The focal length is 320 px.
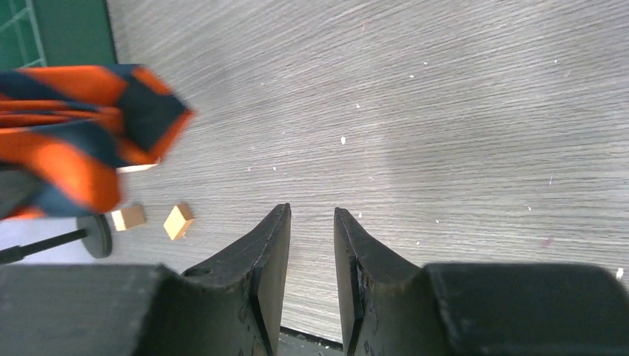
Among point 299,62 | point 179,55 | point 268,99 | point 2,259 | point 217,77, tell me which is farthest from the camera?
point 2,259

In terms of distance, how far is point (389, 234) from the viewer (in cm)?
25.1

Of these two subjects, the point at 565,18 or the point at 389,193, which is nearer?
the point at 565,18

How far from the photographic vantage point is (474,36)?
0.629 ft

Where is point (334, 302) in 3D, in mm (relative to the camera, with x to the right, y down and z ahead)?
(17, 116, 299)

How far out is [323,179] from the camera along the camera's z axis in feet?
0.906

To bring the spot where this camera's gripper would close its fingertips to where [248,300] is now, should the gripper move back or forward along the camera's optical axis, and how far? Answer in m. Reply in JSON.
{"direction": "back", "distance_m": 0.085}

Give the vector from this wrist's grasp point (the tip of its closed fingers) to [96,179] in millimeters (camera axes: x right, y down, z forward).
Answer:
(-112, -17, 17)

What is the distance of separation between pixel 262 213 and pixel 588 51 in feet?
0.904

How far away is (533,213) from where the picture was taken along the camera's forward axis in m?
0.193

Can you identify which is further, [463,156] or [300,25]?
[300,25]

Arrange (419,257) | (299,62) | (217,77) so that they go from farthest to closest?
(217,77)
(299,62)
(419,257)

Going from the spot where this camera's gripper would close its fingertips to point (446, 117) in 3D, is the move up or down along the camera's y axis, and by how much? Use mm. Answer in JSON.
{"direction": "up", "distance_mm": 57}

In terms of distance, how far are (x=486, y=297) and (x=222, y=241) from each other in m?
0.373

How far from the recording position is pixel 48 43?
0.355m

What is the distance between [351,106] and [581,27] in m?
0.140

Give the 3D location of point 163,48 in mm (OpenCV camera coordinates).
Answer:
(-175, -150, 365)

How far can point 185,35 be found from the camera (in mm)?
340

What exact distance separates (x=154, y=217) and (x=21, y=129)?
1.098ft

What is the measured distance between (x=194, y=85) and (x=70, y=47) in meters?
0.169

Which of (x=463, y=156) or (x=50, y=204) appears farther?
(x=463, y=156)

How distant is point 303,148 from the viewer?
0.282 metres

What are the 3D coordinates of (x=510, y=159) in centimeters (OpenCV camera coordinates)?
(11.9, -1.2, 19.4)

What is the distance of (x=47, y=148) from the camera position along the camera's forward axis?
0.501 ft

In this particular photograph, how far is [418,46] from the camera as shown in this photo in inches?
8.29

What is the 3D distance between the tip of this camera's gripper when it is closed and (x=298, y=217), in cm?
15.4

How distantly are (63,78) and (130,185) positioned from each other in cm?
34.8
